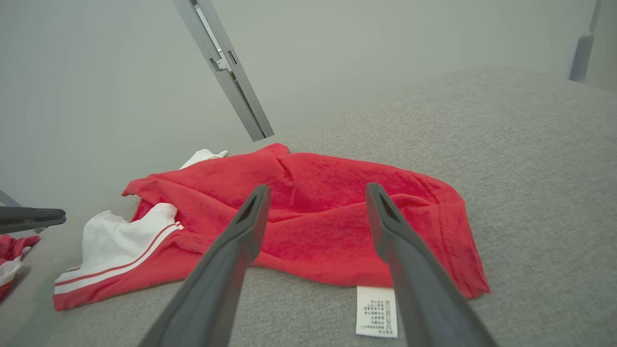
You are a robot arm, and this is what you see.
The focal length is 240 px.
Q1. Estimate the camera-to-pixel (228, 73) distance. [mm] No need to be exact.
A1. About 654 mm

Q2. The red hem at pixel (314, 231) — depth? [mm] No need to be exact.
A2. About 200 mm

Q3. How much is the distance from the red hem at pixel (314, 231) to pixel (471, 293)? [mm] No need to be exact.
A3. About 115 mm

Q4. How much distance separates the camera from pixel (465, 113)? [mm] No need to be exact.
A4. About 291 mm

